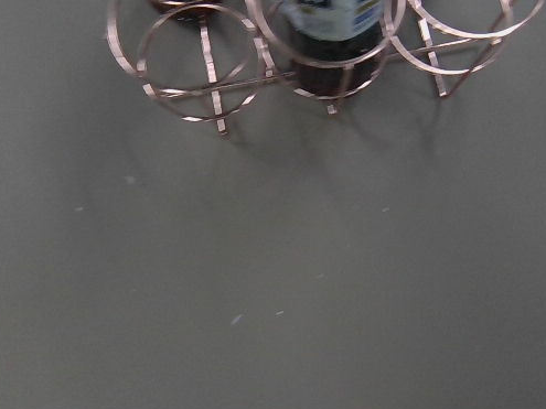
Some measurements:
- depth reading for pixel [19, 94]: 407 mm.
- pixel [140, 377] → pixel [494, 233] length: 286 mm.
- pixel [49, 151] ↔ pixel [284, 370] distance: 245 mm.
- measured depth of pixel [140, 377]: 381 mm.
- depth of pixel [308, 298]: 384 mm.
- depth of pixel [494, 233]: 386 mm.
